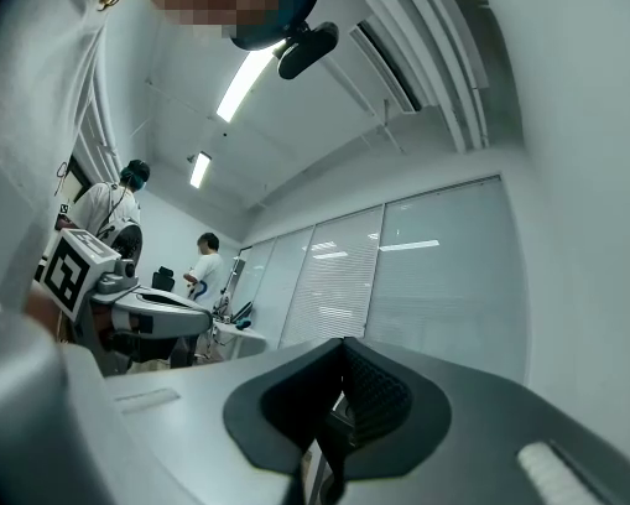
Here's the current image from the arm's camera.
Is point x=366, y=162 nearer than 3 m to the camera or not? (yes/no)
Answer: Yes
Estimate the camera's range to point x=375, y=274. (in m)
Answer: Around 1.68 m
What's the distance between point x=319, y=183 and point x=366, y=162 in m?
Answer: Around 1.03 m
